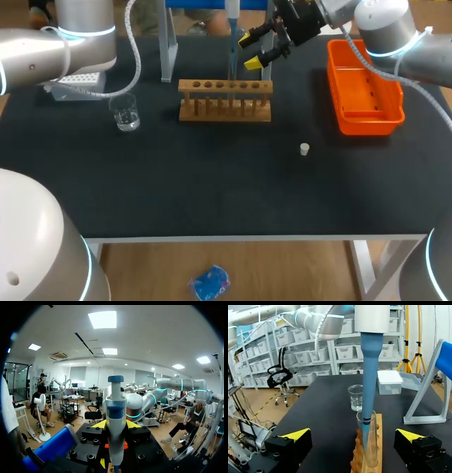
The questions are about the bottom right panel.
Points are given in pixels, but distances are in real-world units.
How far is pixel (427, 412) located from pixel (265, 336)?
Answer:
334.0 cm.
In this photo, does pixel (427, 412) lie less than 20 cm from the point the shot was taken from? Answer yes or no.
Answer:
No.
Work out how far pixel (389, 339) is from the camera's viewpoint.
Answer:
189.3 cm.
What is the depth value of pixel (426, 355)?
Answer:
187.4 cm.
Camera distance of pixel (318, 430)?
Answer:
37.7 cm.
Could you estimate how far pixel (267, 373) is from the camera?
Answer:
267.6 cm.
